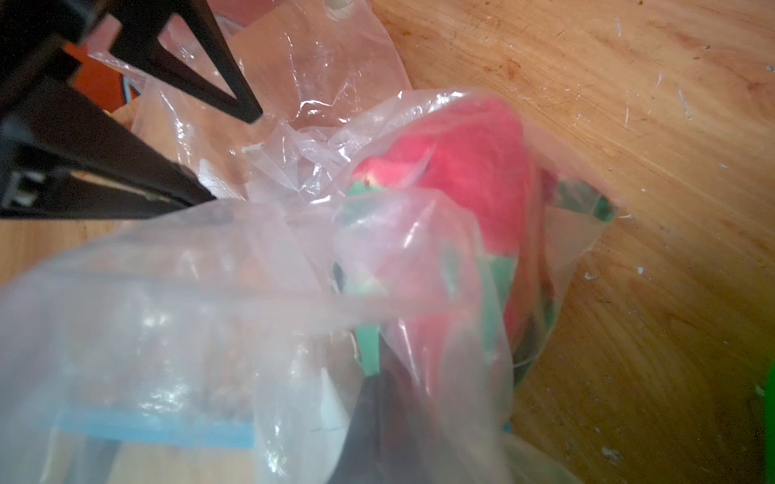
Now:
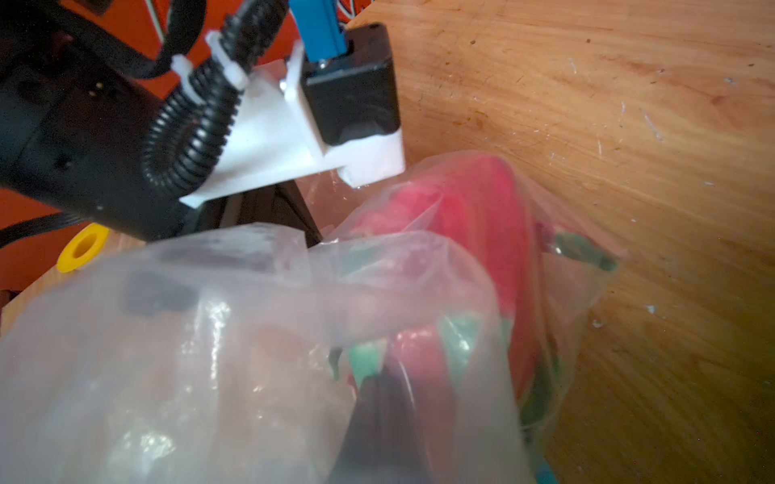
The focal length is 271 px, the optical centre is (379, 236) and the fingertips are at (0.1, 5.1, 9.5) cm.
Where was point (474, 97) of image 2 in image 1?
[510, 45]
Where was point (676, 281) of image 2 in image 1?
[669, 249]
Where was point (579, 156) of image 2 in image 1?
[604, 121]
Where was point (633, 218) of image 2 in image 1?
[643, 187]
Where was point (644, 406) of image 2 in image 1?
[615, 348]
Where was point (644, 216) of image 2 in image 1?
[654, 187]
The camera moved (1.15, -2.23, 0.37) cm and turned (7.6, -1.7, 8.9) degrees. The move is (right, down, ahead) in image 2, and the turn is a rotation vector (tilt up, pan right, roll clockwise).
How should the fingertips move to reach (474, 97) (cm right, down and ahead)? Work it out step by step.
Match in image 1: (510, 45)
Lens distortion: small
Corrected for the turn = (510, 45) rotated by (-7.6, 1.7, -8.9) degrees = (482, 76)
Parallax in y = 76 − 97 = -21 px
Pixels from centre = 76 − 236 = -160 px
Depth = (focal length × move down − pixels from centre × move ahead) ÷ parallax = (271 × (-2.23) − (-160) × 0.37) ÷ (-21) = (-604.33 − (-59.2)) ÷ (-21) = -545.13 ÷ (-21) = 26.0 cm
Right of the camera ≈ 9.2 cm
Down from the camera ≈ -12.4 cm
From the fingertips = (right, down, depth) − fingertips = (9.2, -12.4, 26.0) − (0.1, 5.1, 9.5) = (9.1, -17.5, 16.5) cm
Between the fingers? no
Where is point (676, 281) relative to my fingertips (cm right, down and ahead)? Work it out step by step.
Match in image 1: (669, 249)
Lens distortion: small
Corrected for the turn = (669, 249) rotated by (-7.6, 1.7, -8.9) degrees = (689, 239)
Parallax in y = 239 − 281 = -42 px
Pixels from centre = 239 − 236 = 3 px
Depth = (focal length × move down − pixels from centre × move ahead) ÷ parallax = (271 × (-2.23) − 3 × 0.37) ÷ (-42) = (-604.33 − 1.11) ÷ (-42) = -605.44 ÷ (-42) = 14.4 cm
Right of the camera = (x − centre x) × depth ÷ focal length = (676 − 379) × 14.4 ÷ 271 = 15.8 cm
Down from the camera = (y − centre y) × depth ÷ focal length = (281 − 236) × 14.4 ÷ 271 = 2.4 cm
From the fingertips = (right, down, depth) − fingertips = (15.8, 2.4, 14.4) − (0.1, 5.1, 9.5) = (15.7, -2.7, 4.9) cm
Between the fingers? no
